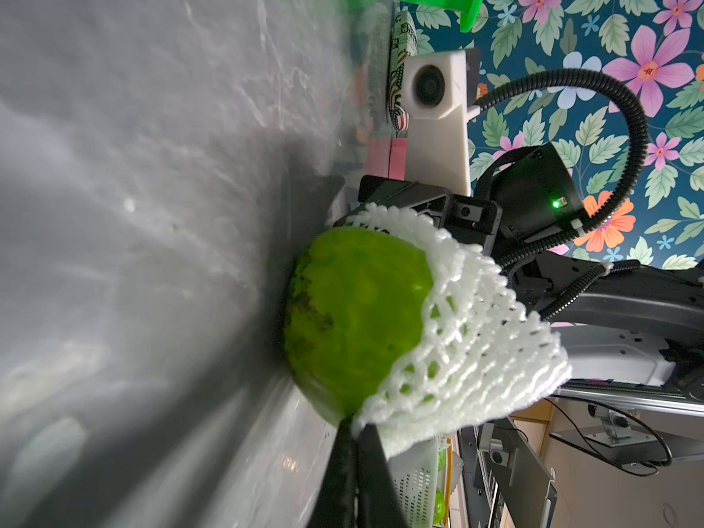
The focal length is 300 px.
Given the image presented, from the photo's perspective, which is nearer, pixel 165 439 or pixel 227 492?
pixel 165 439

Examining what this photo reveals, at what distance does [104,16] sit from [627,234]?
2.838 feet

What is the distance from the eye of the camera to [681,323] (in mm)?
269

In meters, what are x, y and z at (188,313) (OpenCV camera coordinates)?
(-0.037, 0.011, 0.068)

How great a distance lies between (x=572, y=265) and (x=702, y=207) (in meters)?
0.592

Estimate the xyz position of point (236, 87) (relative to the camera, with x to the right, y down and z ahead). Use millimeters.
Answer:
(-31, -44, 80)

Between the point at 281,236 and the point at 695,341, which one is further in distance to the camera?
the point at 695,341

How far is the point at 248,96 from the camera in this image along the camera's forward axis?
0.086 metres

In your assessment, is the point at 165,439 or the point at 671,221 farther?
the point at 671,221

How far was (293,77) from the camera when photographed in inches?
4.49

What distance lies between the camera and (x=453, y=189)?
0.618ft

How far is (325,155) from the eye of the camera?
0.159 m

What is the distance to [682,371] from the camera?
29.8 cm

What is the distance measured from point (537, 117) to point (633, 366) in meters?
0.483

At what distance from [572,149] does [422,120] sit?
60.6cm

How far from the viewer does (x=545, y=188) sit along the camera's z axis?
218 millimetres

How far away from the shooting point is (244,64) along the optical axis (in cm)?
8.3
